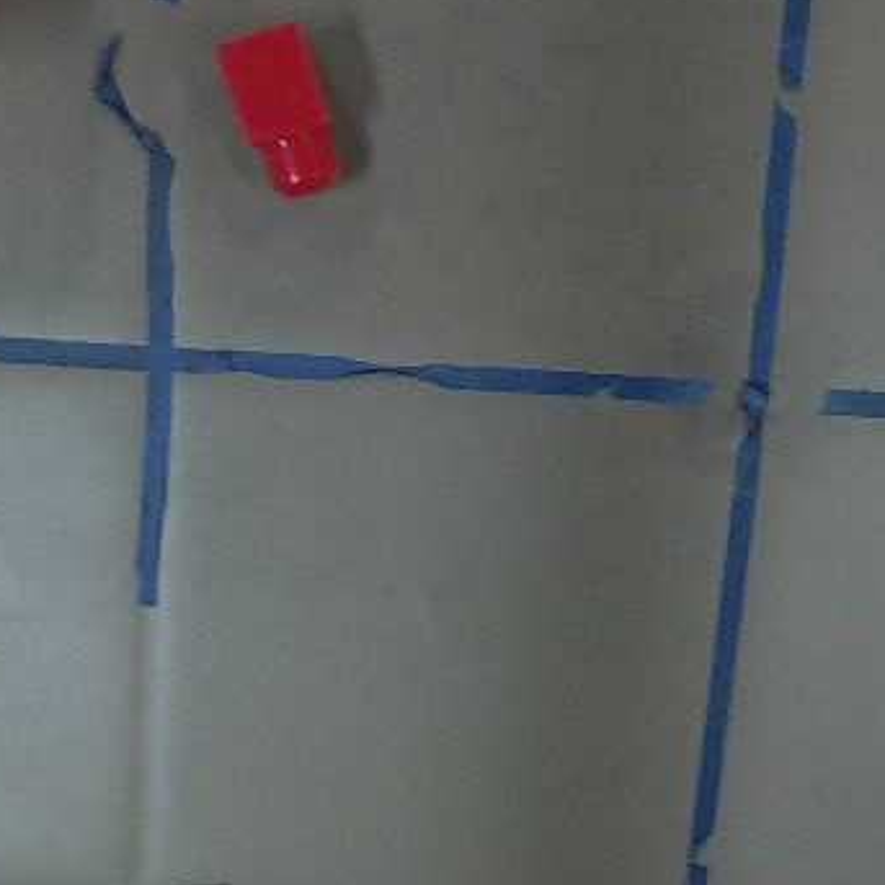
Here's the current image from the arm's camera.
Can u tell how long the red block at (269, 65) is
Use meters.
~0.057m.
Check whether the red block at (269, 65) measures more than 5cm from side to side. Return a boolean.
False
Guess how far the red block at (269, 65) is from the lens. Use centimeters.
~42.7cm.
